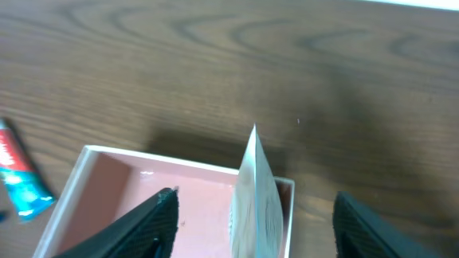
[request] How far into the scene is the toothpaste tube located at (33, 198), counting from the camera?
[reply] 29.2cm.
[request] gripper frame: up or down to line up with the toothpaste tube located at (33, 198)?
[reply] Down.
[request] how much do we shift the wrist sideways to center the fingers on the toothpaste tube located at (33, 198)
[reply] Left 25.2cm.
